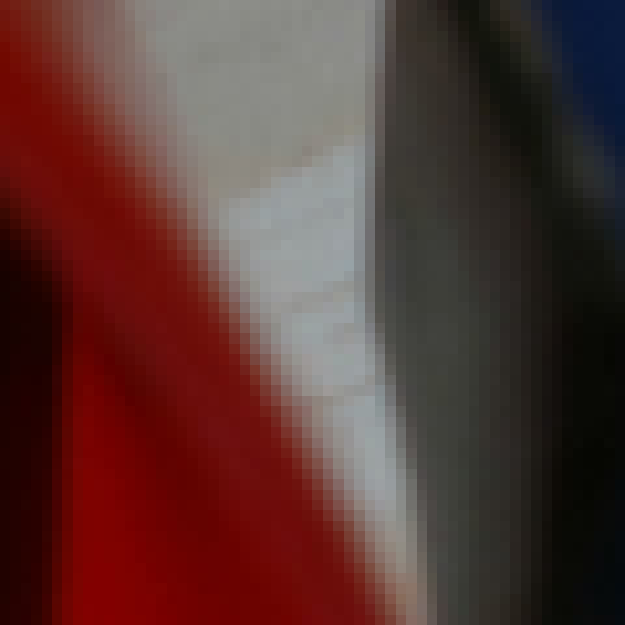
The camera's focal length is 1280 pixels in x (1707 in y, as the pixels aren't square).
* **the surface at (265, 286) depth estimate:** 12 centimetres
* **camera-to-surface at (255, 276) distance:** 12 centimetres
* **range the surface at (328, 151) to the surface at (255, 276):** 1 centimetre
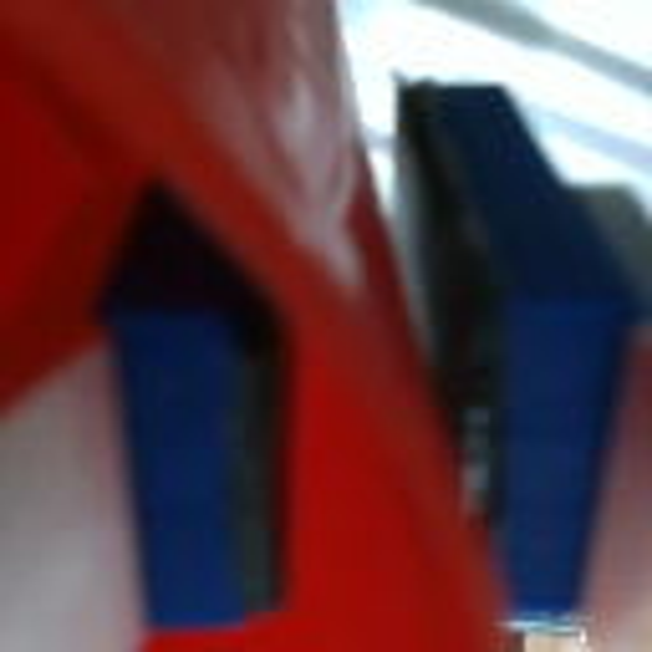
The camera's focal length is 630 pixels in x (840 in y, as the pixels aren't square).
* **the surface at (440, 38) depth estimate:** 21 centimetres
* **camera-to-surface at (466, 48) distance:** 21 centimetres
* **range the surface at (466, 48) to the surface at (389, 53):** 3 centimetres
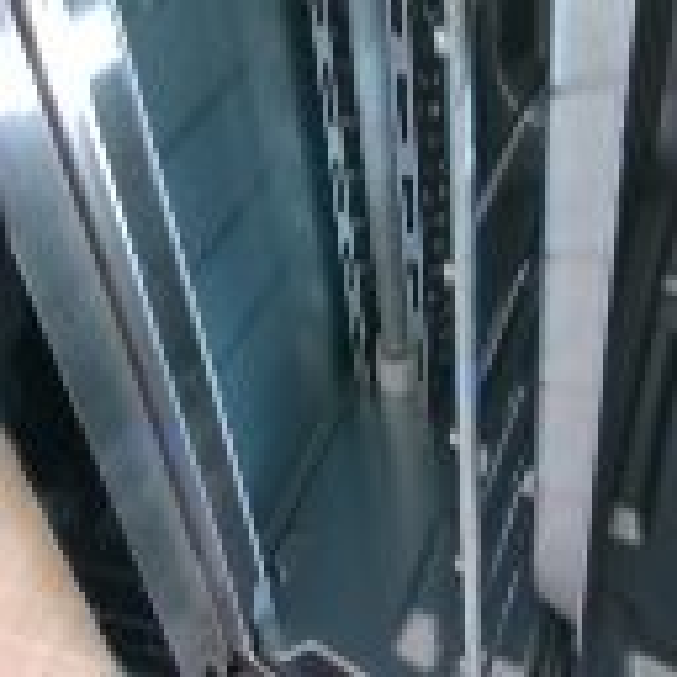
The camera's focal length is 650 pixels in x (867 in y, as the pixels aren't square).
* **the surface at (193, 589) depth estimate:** 17 centimetres
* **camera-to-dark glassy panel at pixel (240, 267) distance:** 18 centimetres
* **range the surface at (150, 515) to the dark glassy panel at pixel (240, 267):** 6 centimetres
